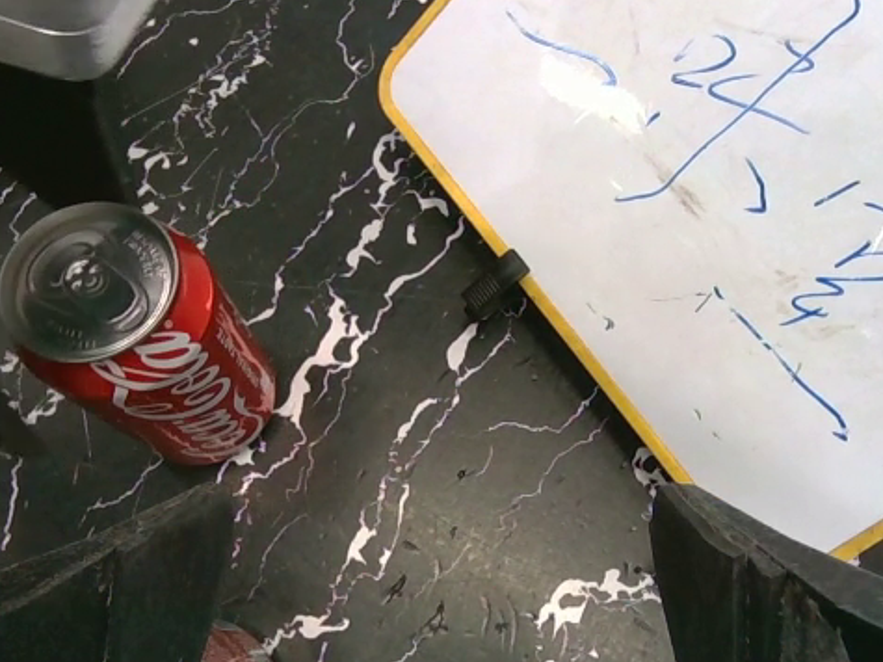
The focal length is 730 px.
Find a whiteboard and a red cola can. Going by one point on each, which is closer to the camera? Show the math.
Whiteboard: at (781, 185), depth ≈ 27.8 cm
Red cola can: at (119, 315), depth ≈ 21.7 cm
Depths: 21.7 < 27.8
Closer to the camera: red cola can
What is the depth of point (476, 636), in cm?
30.5
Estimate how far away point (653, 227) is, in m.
0.300
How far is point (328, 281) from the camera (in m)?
0.350
